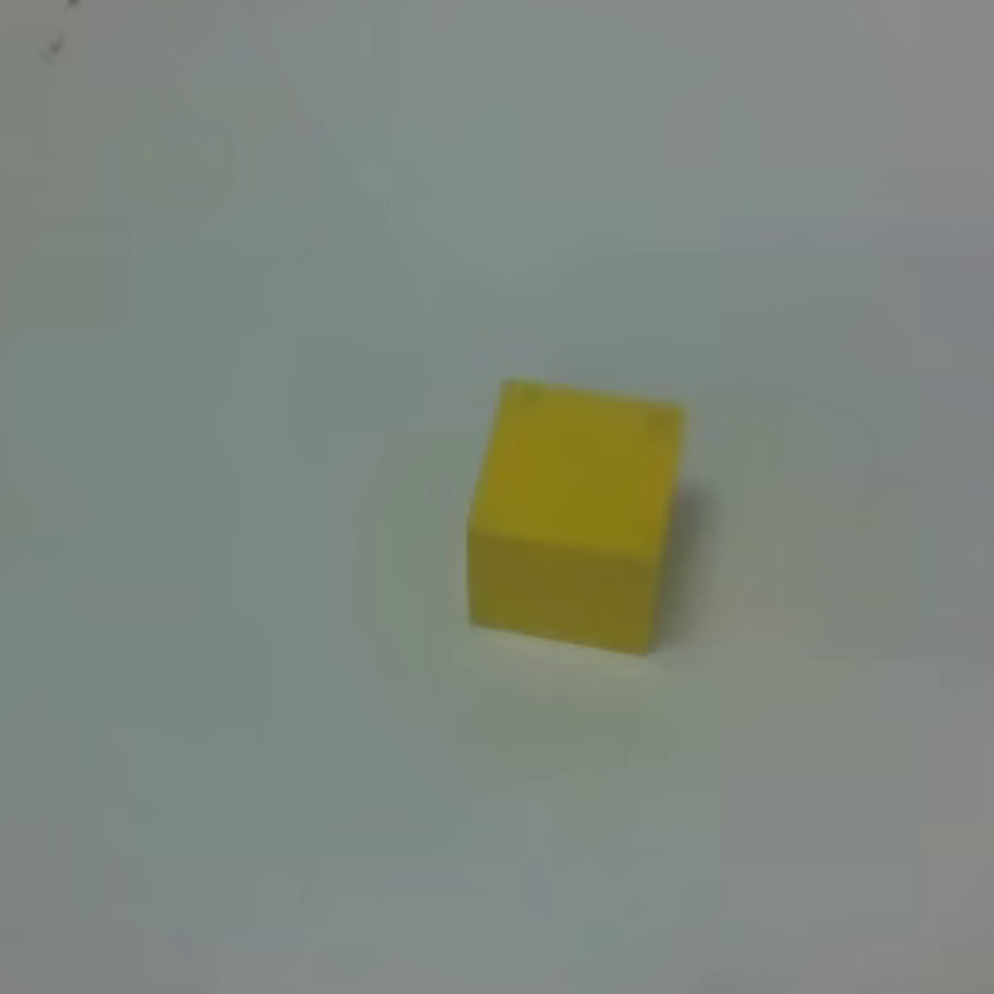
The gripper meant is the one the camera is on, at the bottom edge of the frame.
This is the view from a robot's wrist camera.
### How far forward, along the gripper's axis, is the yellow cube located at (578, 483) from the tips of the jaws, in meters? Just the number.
0.262

